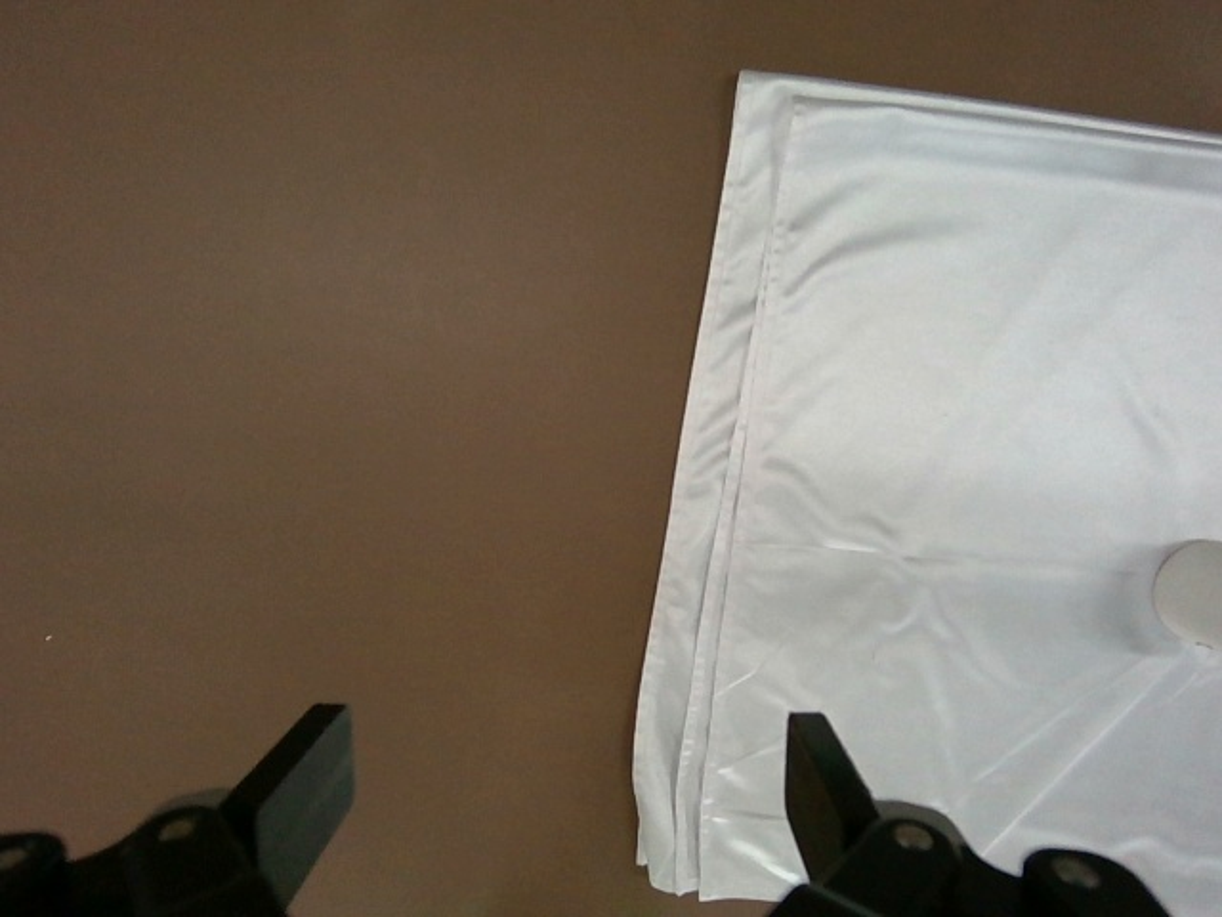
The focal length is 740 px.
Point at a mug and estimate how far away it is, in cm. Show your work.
Pixel: (1188, 597)
Endpoints: (1186, 543), (1186, 639)
Size in pixels = 639 - 543 = 96 px
Real size ≈ 8.0 cm
Depth = focal length * real size / size in pixels = 740 * 8.0 / 96 = 61.7 cm
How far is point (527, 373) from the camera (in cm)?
60.6
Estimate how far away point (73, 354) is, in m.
0.605
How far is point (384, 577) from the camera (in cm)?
63.0
